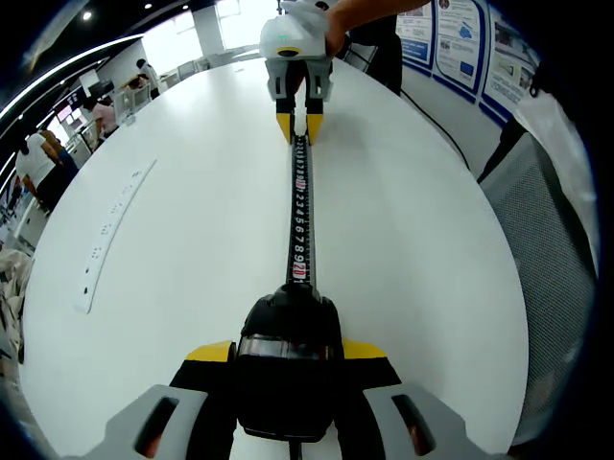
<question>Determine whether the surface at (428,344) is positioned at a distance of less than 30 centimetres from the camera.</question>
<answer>Yes</answer>
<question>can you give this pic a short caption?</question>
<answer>two grippers stretching a tape measure over a white table</answer>
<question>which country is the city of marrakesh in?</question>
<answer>morocco</answer>
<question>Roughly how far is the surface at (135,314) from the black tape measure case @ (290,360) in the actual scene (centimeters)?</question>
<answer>18.8 centimetres</answer>
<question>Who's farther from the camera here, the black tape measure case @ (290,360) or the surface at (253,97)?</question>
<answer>The surface at (253,97)</answer>
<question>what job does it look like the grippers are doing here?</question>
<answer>pulling out a tape measure</answer>
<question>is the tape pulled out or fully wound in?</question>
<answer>it's pulled out, with a stretch of it showing above the table.</answer>
